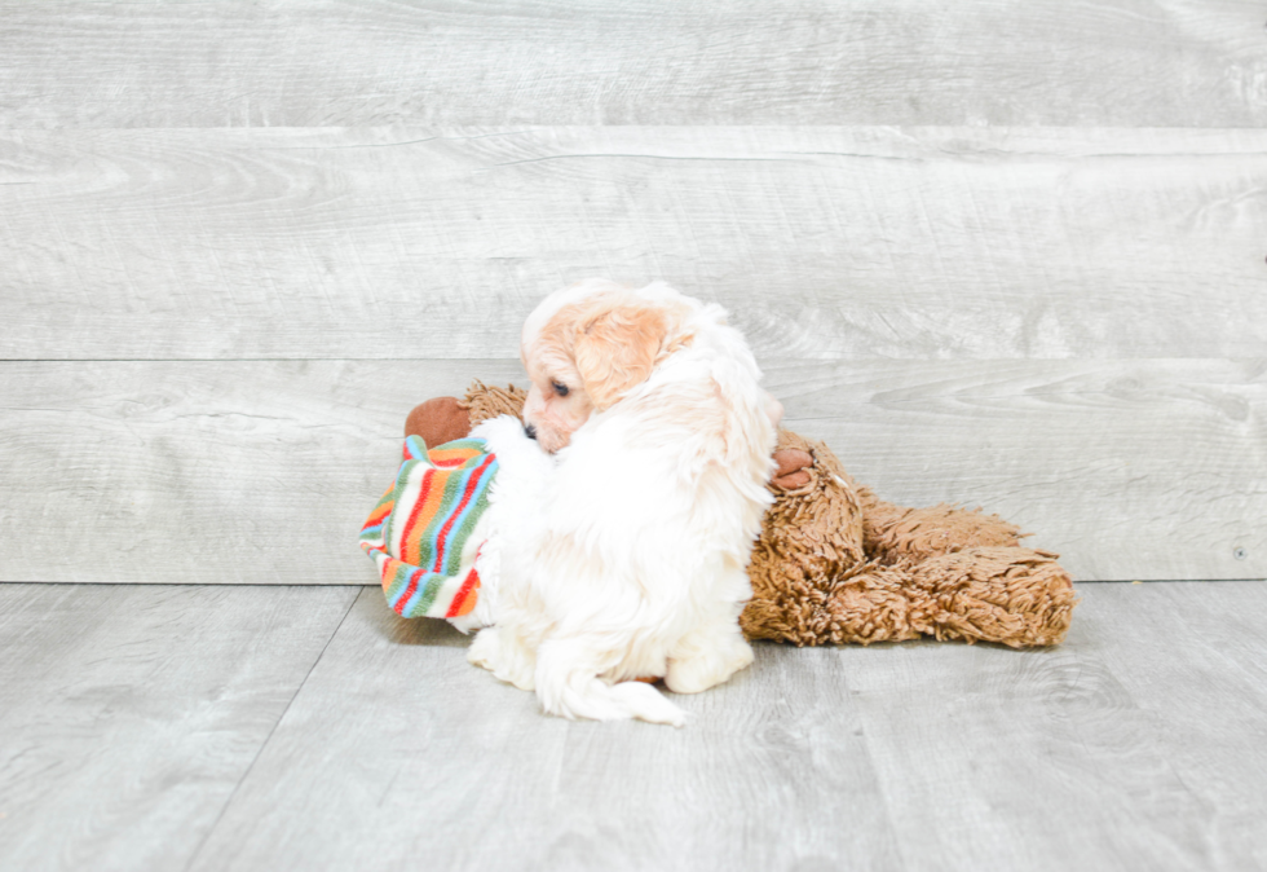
Report the depth value at the fluffy white puppy.
(A) 98 centimetres
(B) 66 centimetres
Answer: (B) 66 centimetres
Where along the depth axis is the brown teddy bear, counting from the camera?
(A) 50 centimetres
(B) 23 centimetres
(C) 75 centimetres
(D) 34 centimetres
Answer: (C) 75 centimetres
i need the depth for point 680,247
(A) 25 centimetres
(B) 45 centimetres
(C) 14 centimetres
(D) 80 centimetres
Answer: (D) 80 centimetres
Can you tell me whether point 454,696 or point 7,554 is closer to the camera?
(A) point 7,554
(B) point 454,696
Answer: (B) point 454,696
Camera-to-point 1085,296 range?
(A) 130 centimetres
(B) 82 centimetres
(C) 52 centimetres
(D) 205 centimetres
Answer: (B) 82 centimetres
Measure the straight-line distance from the brown teddy bear located at 855,551 to the fluffy white puppy located at 628,505.
(A) 15 centimetres
(B) 9 centimetres
Answer: (A) 15 centimetres
